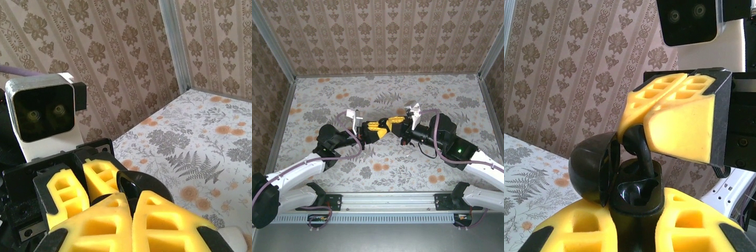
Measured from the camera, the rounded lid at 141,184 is 10.6 cm away.
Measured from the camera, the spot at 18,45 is 58.1 cm away.
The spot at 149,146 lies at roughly 65.7 cm from the camera.
